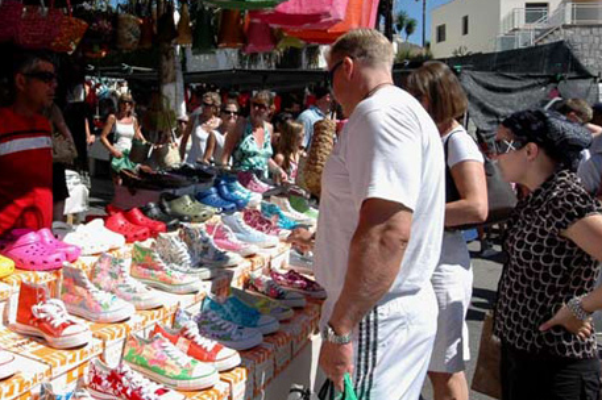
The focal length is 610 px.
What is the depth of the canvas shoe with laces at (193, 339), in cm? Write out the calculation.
Edges: (172, 314), (238, 366)
Real size across the view: about 32.1 cm
Size in the image = sqrt((238 - 172)^2 + (366 - 314)^2) = 84 px
Distance from the camera = focal length * real size / size in the image = 610 * 32.1 / 84 = 233.1 cm
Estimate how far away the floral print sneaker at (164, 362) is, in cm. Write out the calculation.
Edges: (125, 342), (213, 386)
Real size across the view: about 35.3 cm
Size in the image = sqrt((213 - 125)^2 + (386 - 342)^2) = 98 px
Distance from the camera = focal length * real size / size in the image = 610 * 35.3 / 98 = 219.7 cm
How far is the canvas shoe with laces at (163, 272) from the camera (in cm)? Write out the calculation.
Edges: (131, 249), (198, 292)
Real size across the view: about 36.7 cm
Size in the image = sqrt((198 - 131)^2 + (292 - 249)^2) = 80 px
Distance from the camera = focal length * real size / size in the image = 610 * 36.7 / 80 = 279.8 cm
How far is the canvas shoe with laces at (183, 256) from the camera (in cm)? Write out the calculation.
Edges: (163, 233), (204, 280)
Real size across the view: about 30.8 cm
Size in the image = sqrt((204 - 163)^2 + (280 - 233)^2) = 62 px
Distance from the camera = focal length * real size / size in the image = 610 * 30.8 / 62 = 303.0 cm
